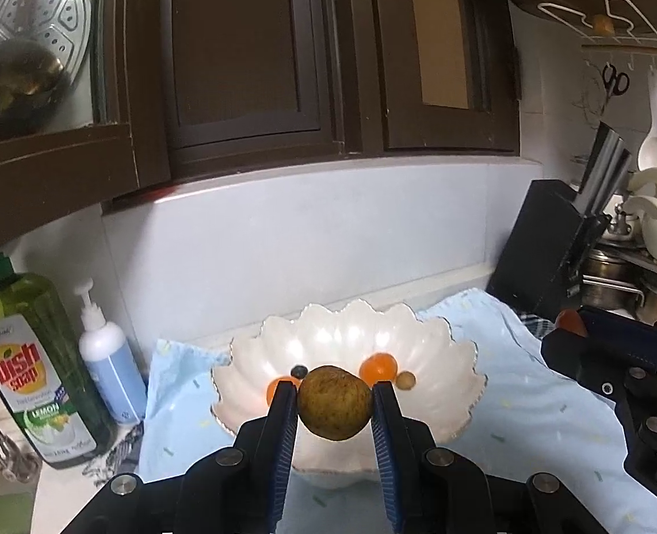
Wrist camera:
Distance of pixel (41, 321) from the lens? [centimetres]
Roughly 26 cm from the viewpoint.

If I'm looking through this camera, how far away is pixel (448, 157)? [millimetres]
It's about 564 mm away.

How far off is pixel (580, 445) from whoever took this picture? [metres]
I'd estimate 0.27 m.

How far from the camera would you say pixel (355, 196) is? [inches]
The camera is 19 in from pixel (355, 196).

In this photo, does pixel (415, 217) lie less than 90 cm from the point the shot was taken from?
Yes.

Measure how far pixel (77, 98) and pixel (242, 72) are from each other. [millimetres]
My estimate is 287 mm.

